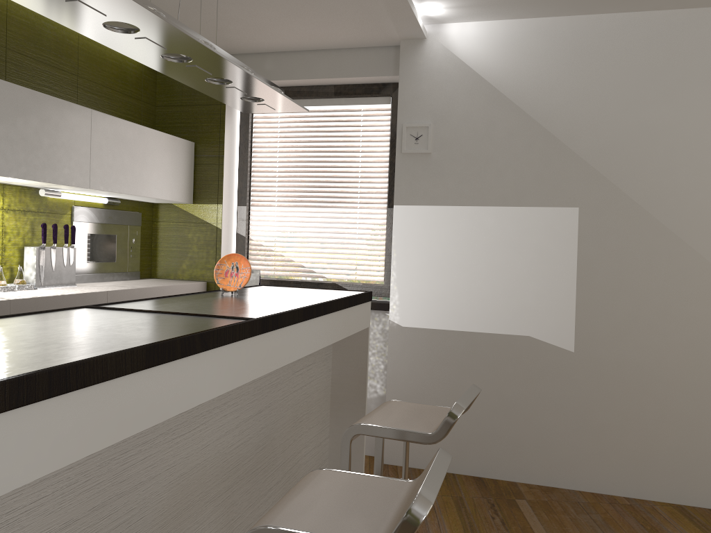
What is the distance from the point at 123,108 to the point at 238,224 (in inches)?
42.6

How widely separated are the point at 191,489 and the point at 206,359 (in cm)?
61

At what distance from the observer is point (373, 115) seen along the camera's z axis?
13.7 ft

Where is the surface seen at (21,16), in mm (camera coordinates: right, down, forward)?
(-1767, -1325, 3260)

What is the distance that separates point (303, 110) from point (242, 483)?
162cm

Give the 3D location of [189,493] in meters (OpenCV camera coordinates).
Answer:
(-0.54, 0.75, 2.02)

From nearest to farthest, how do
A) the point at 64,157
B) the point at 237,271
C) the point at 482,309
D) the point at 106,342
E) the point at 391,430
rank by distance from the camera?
1. the point at 106,342
2. the point at 391,430
3. the point at 237,271
4. the point at 64,157
5. the point at 482,309

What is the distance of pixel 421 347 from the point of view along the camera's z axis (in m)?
3.83

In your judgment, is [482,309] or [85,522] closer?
[85,522]

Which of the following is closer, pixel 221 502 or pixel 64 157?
pixel 221 502

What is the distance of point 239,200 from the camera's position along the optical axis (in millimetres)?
4444

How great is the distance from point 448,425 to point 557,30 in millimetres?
2561

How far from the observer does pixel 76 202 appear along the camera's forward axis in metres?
3.72

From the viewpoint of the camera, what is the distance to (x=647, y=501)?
137 inches

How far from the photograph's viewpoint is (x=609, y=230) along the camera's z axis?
11.5 feet

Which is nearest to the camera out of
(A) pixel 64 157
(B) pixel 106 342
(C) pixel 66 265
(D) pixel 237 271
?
(B) pixel 106 342

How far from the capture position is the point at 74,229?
349cm

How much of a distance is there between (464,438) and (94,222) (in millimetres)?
2658

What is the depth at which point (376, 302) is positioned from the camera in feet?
13.2

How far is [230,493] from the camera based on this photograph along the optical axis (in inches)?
90.5

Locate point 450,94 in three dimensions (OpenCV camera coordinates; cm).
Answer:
(58, -105, 375)

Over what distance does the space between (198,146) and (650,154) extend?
2.91 m
